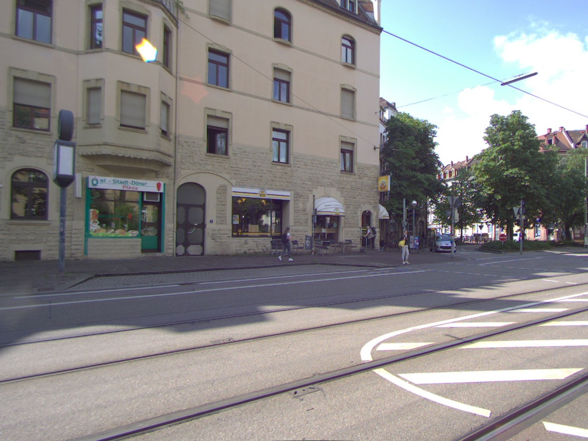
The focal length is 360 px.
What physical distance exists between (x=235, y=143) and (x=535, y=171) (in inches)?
1307

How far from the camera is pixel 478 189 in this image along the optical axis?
35.5 meters

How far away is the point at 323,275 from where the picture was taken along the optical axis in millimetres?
12735

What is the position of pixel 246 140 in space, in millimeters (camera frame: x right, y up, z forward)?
(-2602, 4220, 20228)

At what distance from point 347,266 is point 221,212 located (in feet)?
24.3

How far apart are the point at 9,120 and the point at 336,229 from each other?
16.9 meters

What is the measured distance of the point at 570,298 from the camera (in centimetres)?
739

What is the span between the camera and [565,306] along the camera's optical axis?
21.8 ft

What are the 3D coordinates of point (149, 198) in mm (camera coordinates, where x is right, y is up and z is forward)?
(-6764, 998, 17539)

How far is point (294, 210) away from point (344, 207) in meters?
3.82

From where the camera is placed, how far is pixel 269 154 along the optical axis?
2096cm

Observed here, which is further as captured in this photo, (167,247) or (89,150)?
(167,247)

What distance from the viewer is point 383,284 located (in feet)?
33.0

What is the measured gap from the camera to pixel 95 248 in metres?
16.3

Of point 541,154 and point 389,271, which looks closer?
point 389,271

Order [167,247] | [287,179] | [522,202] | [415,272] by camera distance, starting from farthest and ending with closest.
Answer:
1. [522,202]
2. [287,179]
3. [167,247]
4. [415,272]

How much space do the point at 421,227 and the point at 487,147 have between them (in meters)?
21.9

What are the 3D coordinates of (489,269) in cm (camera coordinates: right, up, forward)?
(770, -187, 1377)

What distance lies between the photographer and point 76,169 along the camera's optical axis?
16010 mm

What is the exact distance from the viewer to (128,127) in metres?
16.1

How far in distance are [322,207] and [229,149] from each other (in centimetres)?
627

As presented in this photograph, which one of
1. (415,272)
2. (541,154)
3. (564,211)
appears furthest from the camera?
(564,211)

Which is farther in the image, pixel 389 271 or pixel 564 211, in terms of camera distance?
pixel 564 211
